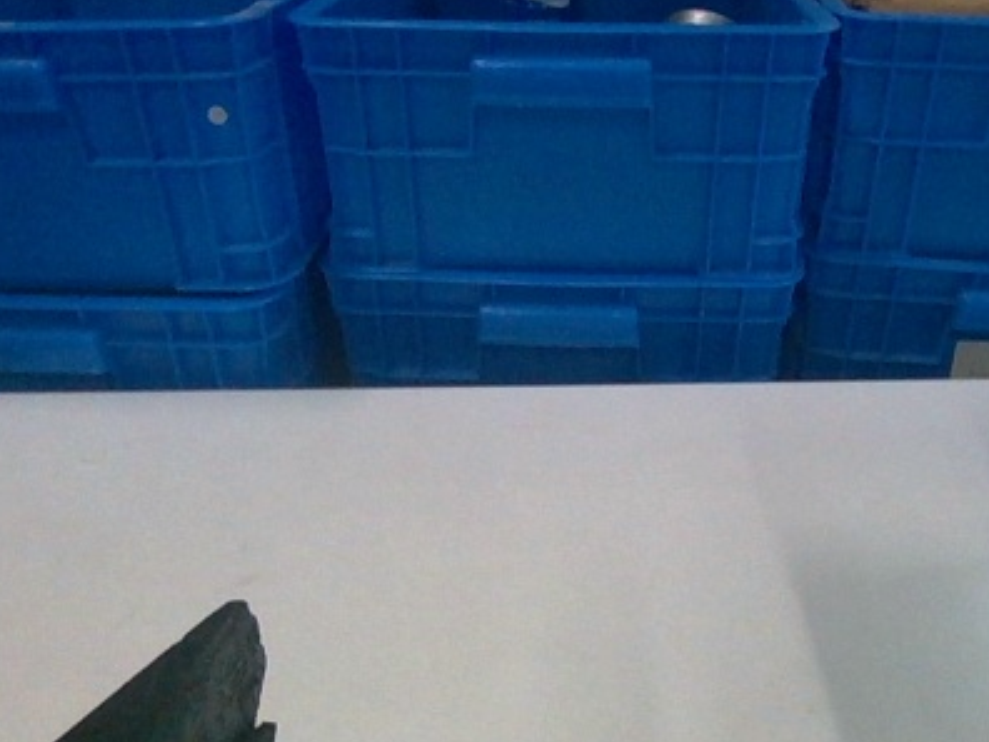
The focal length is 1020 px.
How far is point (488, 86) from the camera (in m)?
0.569
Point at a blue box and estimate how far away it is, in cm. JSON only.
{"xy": [613, 138], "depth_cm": 59.9}
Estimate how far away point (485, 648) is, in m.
0.437
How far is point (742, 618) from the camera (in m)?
0.452
